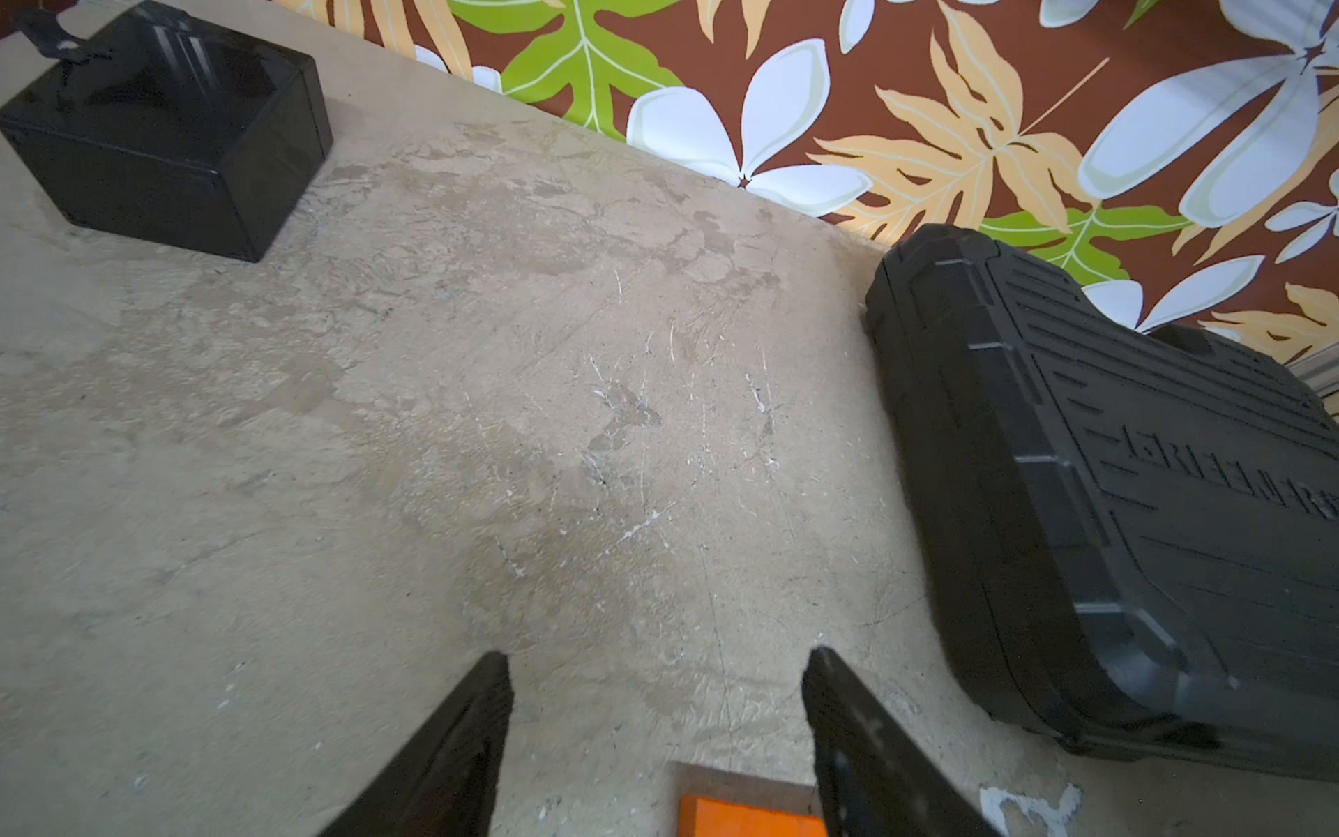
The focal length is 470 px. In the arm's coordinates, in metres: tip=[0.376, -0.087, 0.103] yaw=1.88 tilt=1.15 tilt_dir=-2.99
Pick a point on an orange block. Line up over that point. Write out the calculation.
Orange block: at (713, 812)
Going straight down, the gripper lands at: (580, 727)
Error right in the picture ≈ 0.042 m
Error up in the picture ≈ -0.022 m
Picture right, in the arm's axes = (cos(yaw), sin(yaw)) = (cos(1.88), sin(1.88)) = (-0.304, 0.953)
Picture up, in the arm's axes = (-sin(yaw), cos(yaw)) = (-0.953, -0.304)
Move = error right × picture right + error up × picture up = 0.042 × (-0.304, 0.953) + (-0.022) × (-0.953, -0.304) = (0.008, 0.047) m
Goal = tip + move = (0.376, -0.087) + (0.008, 0.047) = (0.384, -0.040) m
Distance to move = √(0.008² + 0.047²) = 0.048 m
Lined up before the move (within 0.02 m)? 0.048 ≥ 0.02, so no
